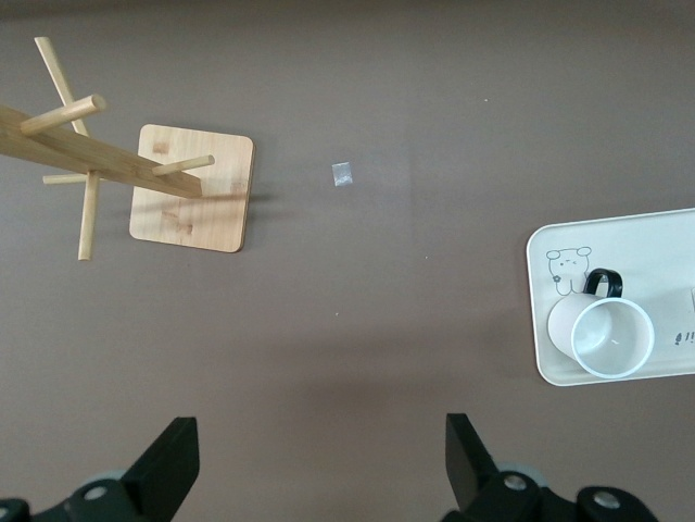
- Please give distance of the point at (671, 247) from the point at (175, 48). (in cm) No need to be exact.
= 72
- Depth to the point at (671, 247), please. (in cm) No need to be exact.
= 55
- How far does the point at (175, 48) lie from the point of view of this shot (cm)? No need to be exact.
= 58
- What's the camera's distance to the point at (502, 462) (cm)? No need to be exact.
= 58
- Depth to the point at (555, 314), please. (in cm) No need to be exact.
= 56
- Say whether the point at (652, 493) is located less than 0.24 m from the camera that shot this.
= No.
